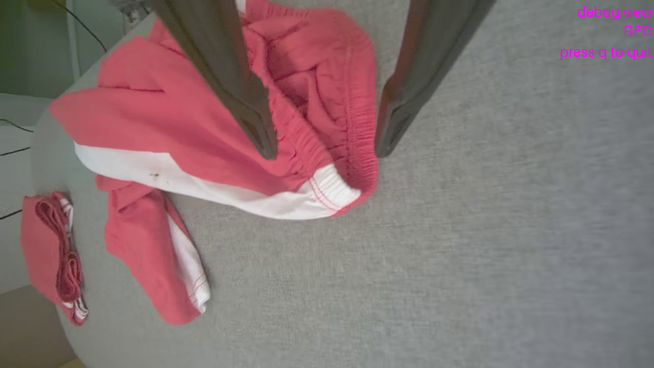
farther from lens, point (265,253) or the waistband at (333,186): point (265,253)
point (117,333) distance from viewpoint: 28.9 centimetres
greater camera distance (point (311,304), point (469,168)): point (311,304)
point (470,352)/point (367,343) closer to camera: point (470,352)
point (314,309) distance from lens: 15.8 centimetres
